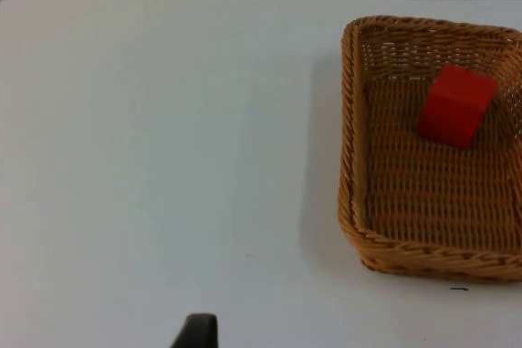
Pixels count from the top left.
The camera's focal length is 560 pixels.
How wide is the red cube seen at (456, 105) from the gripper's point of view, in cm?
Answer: about 5.0 centimetres
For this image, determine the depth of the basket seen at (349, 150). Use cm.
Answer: about 45.6 centimetres
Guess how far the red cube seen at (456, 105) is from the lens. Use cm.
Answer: about 49.0 centimetres
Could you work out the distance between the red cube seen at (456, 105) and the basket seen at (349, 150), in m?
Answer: about 0.113 metres
